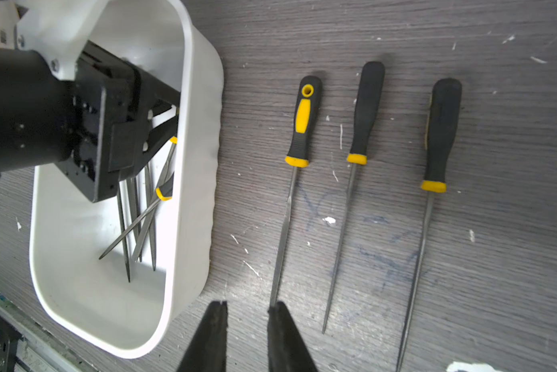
Operator: Where does the white storage box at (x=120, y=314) sit laterally compared with the fingertips?
[A] left by 11.4cm
[B] right by 11.4cm
Robot: [A]
Operator: How deep is the white storage box relative to the fingertips, in the gripper's pointing direction?
[A] 5.2cm
[B] 3.1cm
[C] 8.6cm
Robot: [C]
Operator: How far should the fingers shift up or down, in the wrist frame, to be in line with the white storage box?
[A] down by 12.3cm
[B] up by 12.3cm
Robot: [A]
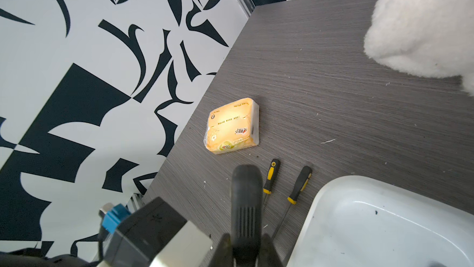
Operator: Where does the yellow tissue pack sit laterally compared with the fingertips?
[A] right by 4.0cm
[B] left by 4.0cm
Robot: [B]
Operator: How deep is the yellow tissue pack relative to the fingertips, in the gripper's pointing direction?
[A] 9.5cm
[B] 14.1cm
[C] 30.9cm
[D] 20.9cm
Robot: [C]
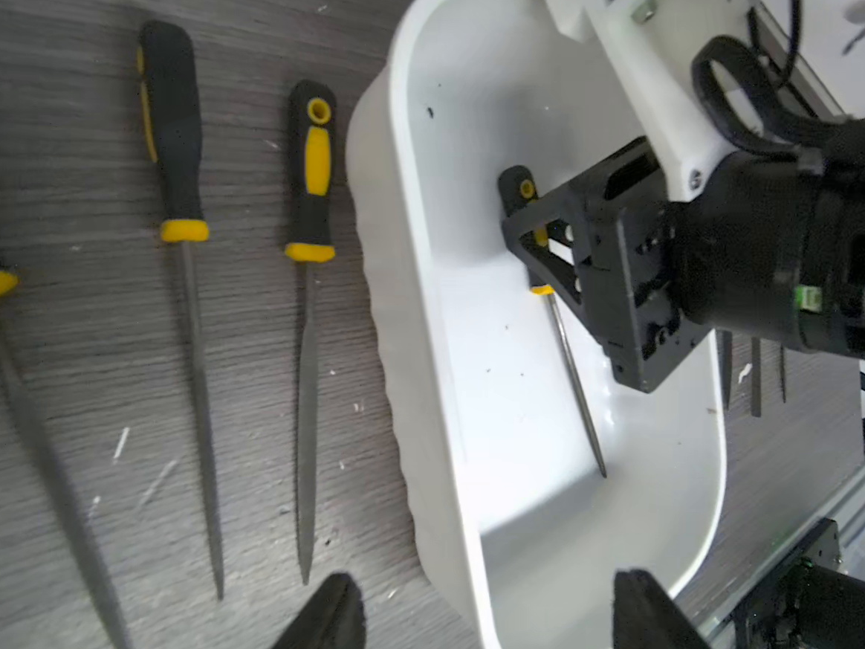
Operator: Where does the white storage box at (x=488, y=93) sit laterally compared with the fingertips?
Robot: right by 0.5cm
Operator: How deep is the white storage box relative to the fingertips, in the gripper's pointing direction?
[A] 8.8cm
[B] 13.3cm
[C] 5.9cm
[D] 19.9cm
Robot: [D]
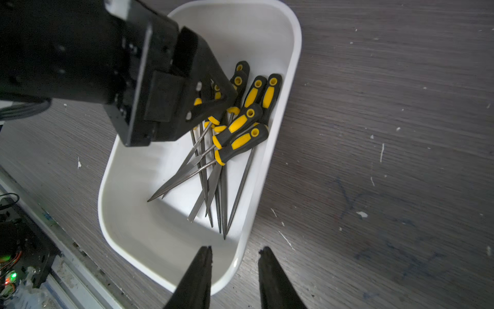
Operator: Where does the shallow white plastic storage box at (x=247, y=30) sit laterally compared with the fingertips?
Robot: right by 0.8cm
Operator: How deep is the shallow white plastic storage box relative to the fingertips, in the gripper's pointing direction?
[A] 9.7cm
[B] 15.1cm
Robot: [B]
